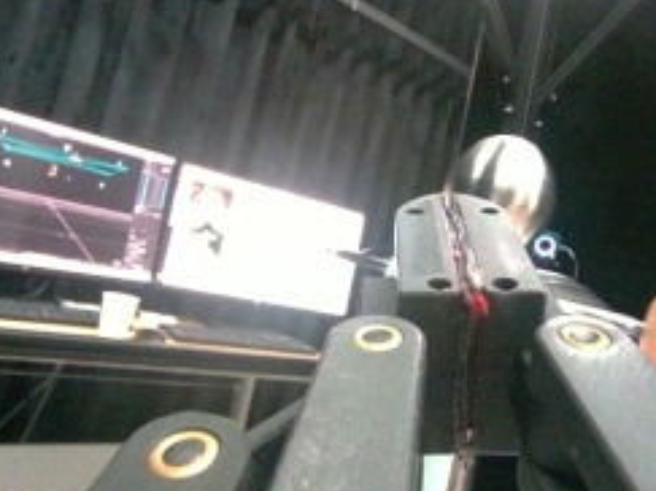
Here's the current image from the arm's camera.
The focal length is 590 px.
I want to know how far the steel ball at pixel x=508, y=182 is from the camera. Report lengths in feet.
0.5 feet
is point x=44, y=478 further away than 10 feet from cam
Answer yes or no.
No
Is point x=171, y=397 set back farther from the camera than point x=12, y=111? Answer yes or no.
Yes
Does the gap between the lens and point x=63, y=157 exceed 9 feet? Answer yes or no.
No
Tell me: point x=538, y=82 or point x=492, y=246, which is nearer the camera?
Point x=492, y=246
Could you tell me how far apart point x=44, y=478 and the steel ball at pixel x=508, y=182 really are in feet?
5.6 feet
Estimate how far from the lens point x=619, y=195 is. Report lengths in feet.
4.5 feet
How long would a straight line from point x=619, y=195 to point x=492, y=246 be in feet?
4.8 feet
